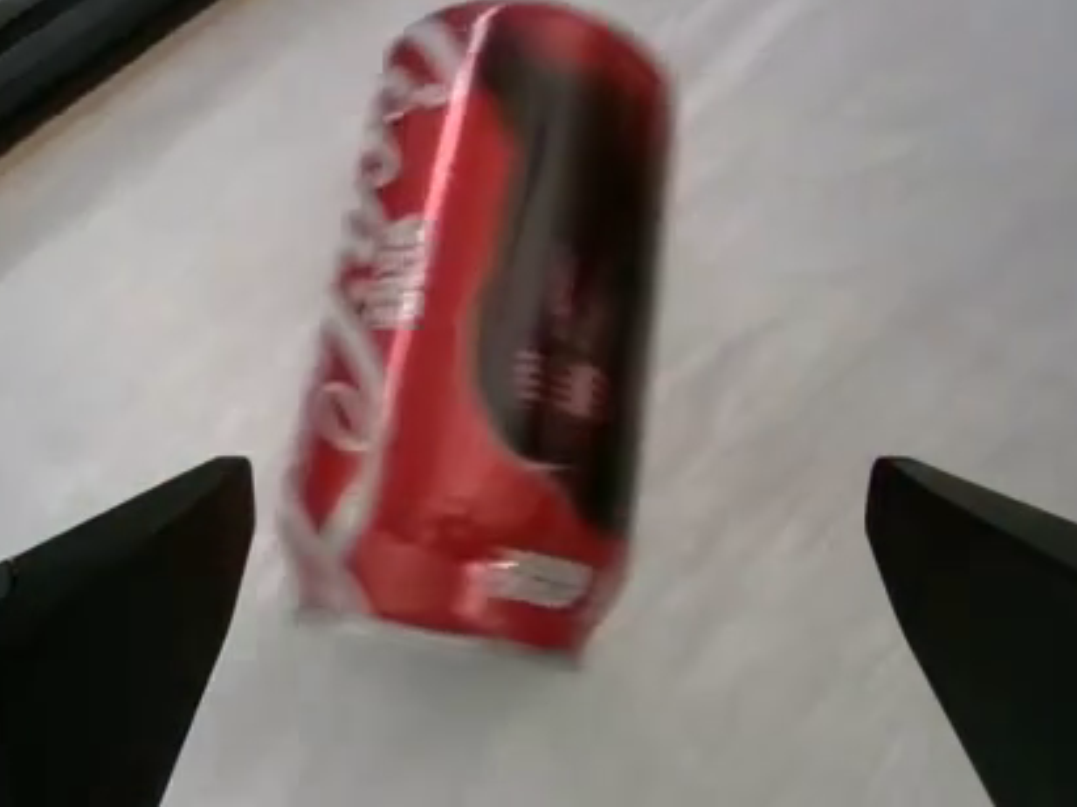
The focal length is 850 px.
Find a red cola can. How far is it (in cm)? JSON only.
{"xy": [457, 514], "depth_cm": 13.0}
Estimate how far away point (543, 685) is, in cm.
18.5
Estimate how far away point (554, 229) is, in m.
0.143
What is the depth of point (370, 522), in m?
0.133
